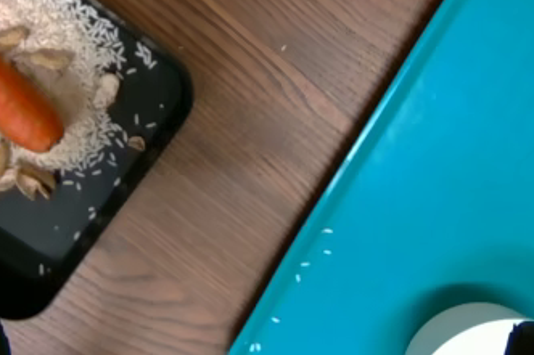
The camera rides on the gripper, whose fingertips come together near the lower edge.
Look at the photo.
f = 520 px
Operator: How far does the teal tray located at column 501, row 201 sit to either side of the jaws? [cm]
Robot: right by 16.1 cm
Operator: How far must I push the gripper forward so the fingertips line up with the black tray located at column 4, row 252? [cm]
Robot: 20.1 cm
Operator: I want to know the distance between the gripper fingertips and the carrot located at column 10, row 100. [cm]
Robot: 23.9 cm
